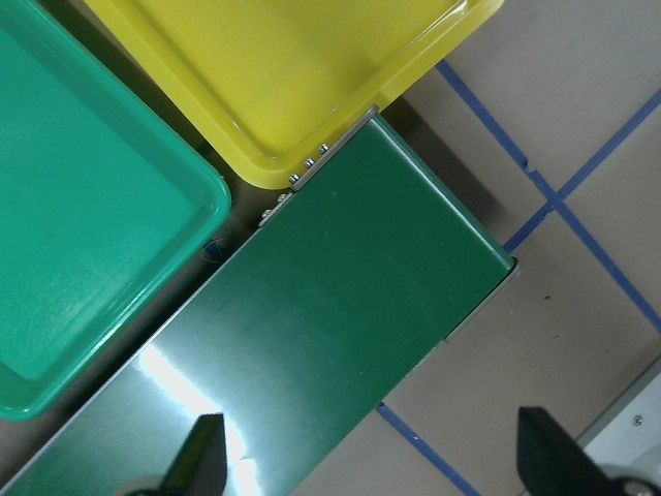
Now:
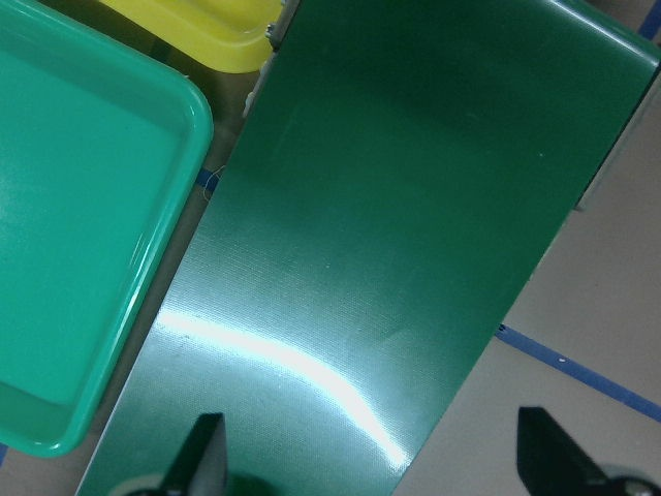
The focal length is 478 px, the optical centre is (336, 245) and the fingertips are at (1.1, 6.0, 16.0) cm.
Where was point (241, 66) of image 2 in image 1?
[262, 184]
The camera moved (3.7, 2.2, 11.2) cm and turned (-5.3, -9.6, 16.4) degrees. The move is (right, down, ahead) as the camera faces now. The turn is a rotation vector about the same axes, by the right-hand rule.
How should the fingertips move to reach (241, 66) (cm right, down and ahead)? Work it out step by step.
Match in image 1: (262, 184)
Lens distortion: small
Corrected for the turn = (262, 184) rotated by (5.3, 9.6, -16.4) degrees = (321, 152)
Shift in y = 152 - 66 = 86 px
Pixels from centre = 152 - 245 = -93 px
Depth = (focal length * move down - pixels from centre * move ahead) / shift = (478 * 2.2 - (-93) * 11.2) / 86 = (1051.6 - (-1041.6)) / 86 = 2093.2 / 86 = 24.3 cm
Right of the camera = (x - centre x) * depth / focal length = (241 - 336) * 24.3 / 478 = -4.8 cm
Down from the camera = (y - centre y) * depth / focal length = (66 - 245) * 24.3 / 478 = -9.1 cm
From the fingertips = (right, down, depth) - fingertips = (-4.8, -9.1, 24.3) - (1.1, 6.0, 16.0) = (-5.9, -15.1, 8.3) cm
Is that point where the fingertips would close? no
